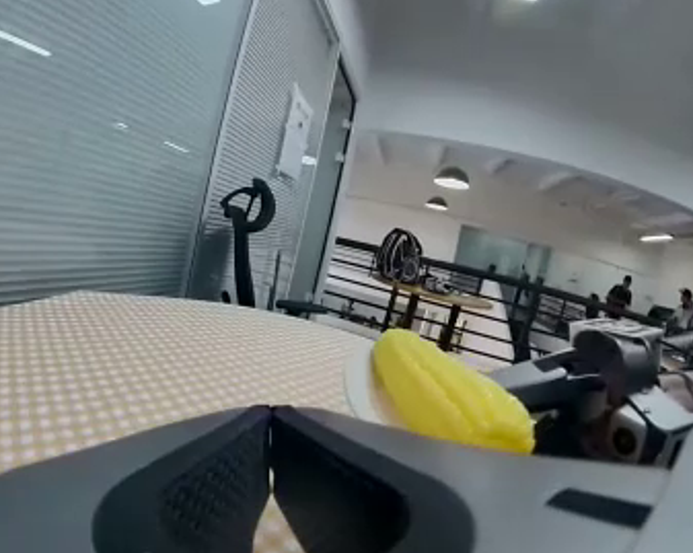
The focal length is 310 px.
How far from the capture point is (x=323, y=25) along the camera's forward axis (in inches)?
64.41

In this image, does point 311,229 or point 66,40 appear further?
point 311,229

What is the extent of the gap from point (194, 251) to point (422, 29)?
10.779ft

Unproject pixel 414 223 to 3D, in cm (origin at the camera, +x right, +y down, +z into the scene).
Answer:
(98.6, -75.7, 455.3)

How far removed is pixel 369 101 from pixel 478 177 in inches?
83.66

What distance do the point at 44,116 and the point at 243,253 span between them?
61.3 centimetres

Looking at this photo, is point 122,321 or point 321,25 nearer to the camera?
point 122,321

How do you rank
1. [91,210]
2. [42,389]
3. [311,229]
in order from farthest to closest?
[311,229], [91,210], [42,389]

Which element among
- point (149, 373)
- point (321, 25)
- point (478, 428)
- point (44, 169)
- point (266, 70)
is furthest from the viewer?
point (321, 25)

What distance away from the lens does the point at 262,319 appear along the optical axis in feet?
2.364

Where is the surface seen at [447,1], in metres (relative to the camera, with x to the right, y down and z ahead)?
(1.156, -2.636, 2.493)

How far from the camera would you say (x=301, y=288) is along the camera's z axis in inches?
108.75

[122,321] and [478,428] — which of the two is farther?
[122,321]

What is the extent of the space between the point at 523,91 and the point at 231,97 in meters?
2.969

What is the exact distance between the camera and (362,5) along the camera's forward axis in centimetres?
223.2

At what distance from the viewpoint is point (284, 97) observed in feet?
4.510

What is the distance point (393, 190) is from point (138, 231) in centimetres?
409.6

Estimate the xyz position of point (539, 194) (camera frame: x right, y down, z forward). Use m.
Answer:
(2.737, -1.089, 4.181)

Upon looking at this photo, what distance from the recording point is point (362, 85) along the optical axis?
275.5cm

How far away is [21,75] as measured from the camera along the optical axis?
0.301 metres

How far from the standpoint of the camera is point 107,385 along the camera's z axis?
0.958 feet

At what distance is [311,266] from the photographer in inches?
113.12

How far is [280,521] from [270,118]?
145.3cm
